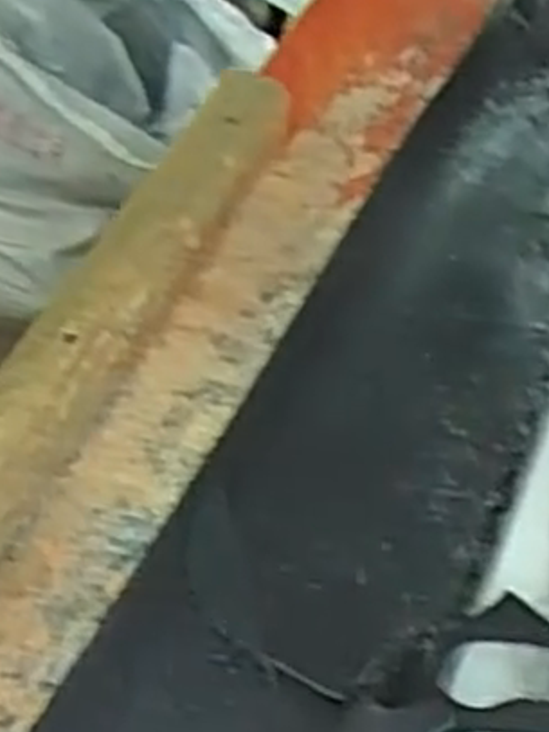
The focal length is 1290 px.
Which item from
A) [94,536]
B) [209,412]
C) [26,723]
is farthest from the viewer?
[209,412]

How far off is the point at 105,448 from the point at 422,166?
0.965 ft

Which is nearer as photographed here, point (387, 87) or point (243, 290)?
point (243, 290)

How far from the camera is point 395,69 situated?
83.6cm

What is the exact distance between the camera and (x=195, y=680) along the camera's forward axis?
1.762 feet

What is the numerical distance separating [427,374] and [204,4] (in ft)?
4.037

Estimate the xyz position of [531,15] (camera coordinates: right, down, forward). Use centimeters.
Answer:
(17.0, -23.5, 89.2)

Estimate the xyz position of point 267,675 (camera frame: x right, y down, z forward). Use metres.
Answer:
(-0.004, 0.132, 0.549)

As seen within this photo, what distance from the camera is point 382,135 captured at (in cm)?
79.1

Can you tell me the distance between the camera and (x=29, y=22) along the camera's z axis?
1.657 meters

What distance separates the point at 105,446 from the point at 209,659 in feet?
0.371

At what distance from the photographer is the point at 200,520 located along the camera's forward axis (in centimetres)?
58.2

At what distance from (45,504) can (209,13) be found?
4.412 feet

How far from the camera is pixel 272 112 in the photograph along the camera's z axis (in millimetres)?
732

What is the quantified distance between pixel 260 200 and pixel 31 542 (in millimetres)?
264

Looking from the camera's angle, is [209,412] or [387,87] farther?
[387,87]

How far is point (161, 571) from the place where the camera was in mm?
562

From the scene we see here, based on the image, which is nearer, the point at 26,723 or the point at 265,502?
the point at 26,723

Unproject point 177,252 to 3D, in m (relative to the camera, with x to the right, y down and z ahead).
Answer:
(-0.050, -0.058, 0.655)

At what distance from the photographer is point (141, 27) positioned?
1.798 metres

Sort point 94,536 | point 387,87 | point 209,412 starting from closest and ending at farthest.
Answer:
point 94,536, point 209,412, point 387,87

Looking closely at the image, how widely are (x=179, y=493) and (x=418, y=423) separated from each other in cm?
13.7

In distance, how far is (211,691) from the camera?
53.7cm
